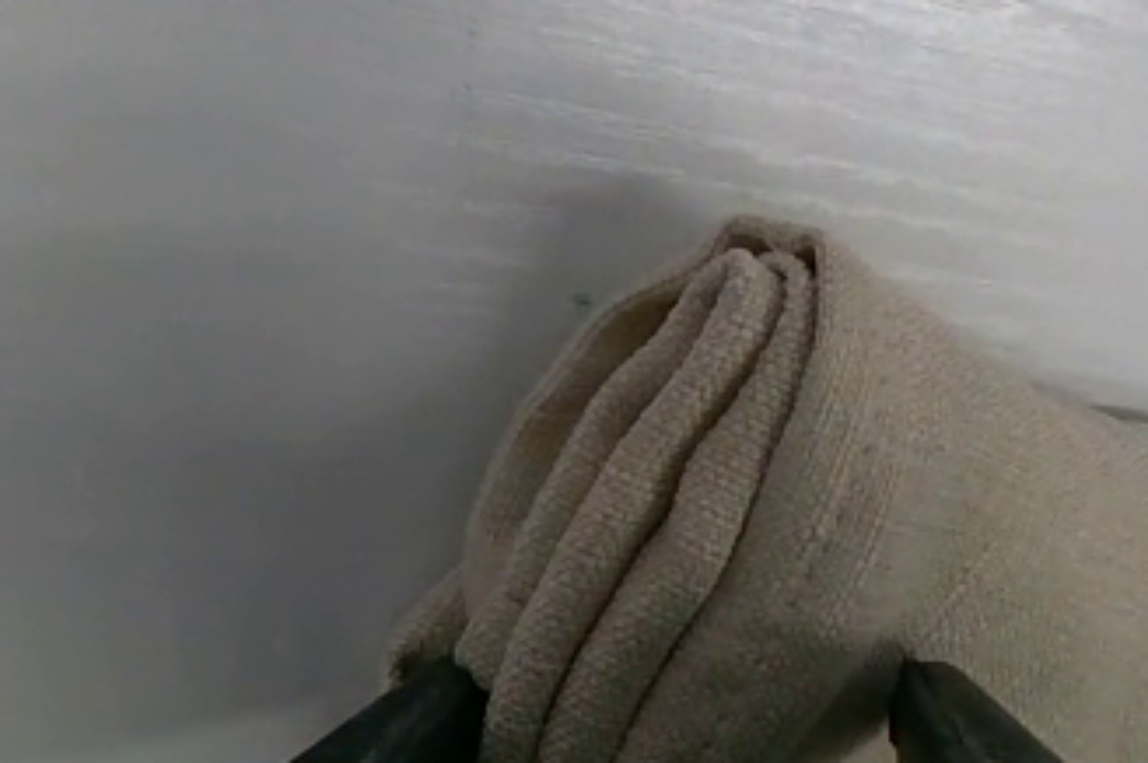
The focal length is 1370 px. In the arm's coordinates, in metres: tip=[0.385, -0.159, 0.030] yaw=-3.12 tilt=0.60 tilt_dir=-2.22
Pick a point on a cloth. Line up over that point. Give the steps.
Cloth: at (764, 488)
Going straight down, the gripper lands at: (694, 683)
Gap right in the image ~ 0.003 m
Gap up in the image ~ 0.028 m
Image right, in the arm's axes = (cos(yaw), sin(yaw)) = (cos(-3.12), sin(-3.12)) = (-1.000, -0.022)
Image up, in the arm's axes = (-sin(yaw), cos(yaw)) = (0.022, -1.000)
Move = gap right * image right + gap up * image up = 0.003 * (-1.000, -0.022) + 0.028 * (0.022, -1.000) = (-0.002, -0.028) m
New position = tip + move = (0.385, -0.159) + (-0.002, -0.028) = (0.383, -0.187) m
Distance to move = sqrt((-0.002)**2 + (-0.028)**2) = 0.028 m
Lined up already (within 0.02 m)? 0.028 >= 0.02, so no
